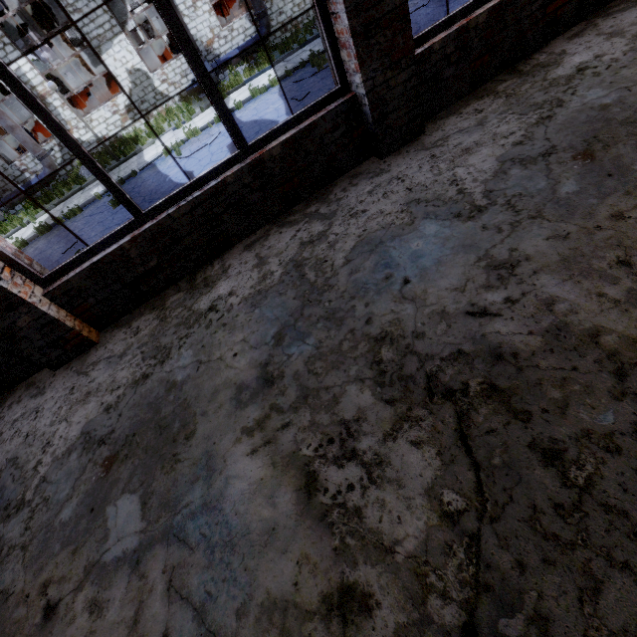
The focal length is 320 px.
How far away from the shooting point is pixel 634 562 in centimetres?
121

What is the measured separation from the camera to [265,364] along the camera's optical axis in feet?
8.25

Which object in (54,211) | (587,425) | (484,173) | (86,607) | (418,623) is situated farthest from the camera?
(54,211)

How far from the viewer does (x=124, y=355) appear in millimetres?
3328

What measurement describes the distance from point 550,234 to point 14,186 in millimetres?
24773

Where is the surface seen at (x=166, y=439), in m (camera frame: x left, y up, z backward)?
(1.17, -0.93, -2.45)

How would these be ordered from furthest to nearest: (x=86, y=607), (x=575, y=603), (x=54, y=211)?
(x=54, y=211), (x=86, y=607), (x=575, y=603)

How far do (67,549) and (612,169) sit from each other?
4749mm

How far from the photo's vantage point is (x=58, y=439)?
9.64 feet

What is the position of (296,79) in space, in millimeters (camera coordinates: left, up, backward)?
(828, 8854, -11781)

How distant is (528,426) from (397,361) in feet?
2.52

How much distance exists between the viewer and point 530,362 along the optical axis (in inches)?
69.9

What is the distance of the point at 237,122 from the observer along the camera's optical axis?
1153 centimetres

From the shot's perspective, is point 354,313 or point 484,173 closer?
point 354,313

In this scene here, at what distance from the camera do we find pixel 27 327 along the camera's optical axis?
3264 millimetres

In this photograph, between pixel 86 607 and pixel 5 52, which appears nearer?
pixel 86 607

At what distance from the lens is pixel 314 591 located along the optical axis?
5.04ft

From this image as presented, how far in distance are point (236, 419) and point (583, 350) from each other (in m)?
2.18

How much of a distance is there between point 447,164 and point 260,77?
15.5m

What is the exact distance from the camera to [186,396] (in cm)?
263

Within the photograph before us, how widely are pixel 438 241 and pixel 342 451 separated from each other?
1.79 meters

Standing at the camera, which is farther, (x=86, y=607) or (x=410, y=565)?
(x=86, y=607)

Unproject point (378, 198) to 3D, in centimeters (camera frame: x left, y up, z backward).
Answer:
(-62, 123, -327)
